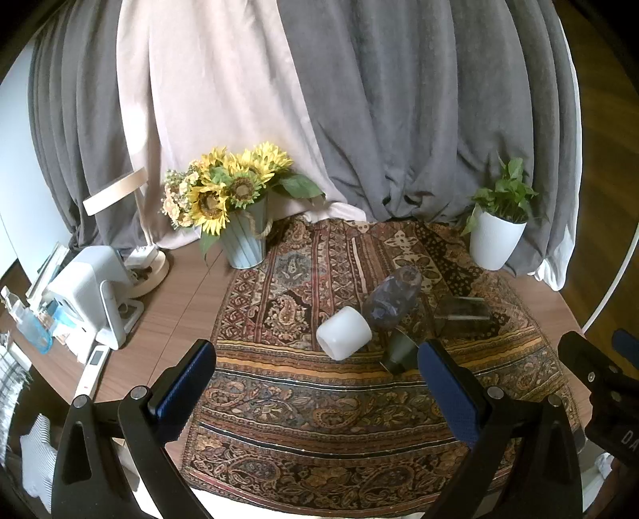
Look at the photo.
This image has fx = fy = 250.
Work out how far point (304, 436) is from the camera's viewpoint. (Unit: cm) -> 27cm from the camera.
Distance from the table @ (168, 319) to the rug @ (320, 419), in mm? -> I'd say 370mm.
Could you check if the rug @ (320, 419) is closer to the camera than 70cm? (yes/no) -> yes
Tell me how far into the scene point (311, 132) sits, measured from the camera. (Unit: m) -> The camera is 0.54m from point (311, 132).
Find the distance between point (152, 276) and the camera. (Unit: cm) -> Close to 52cm.
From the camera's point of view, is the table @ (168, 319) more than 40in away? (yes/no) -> no
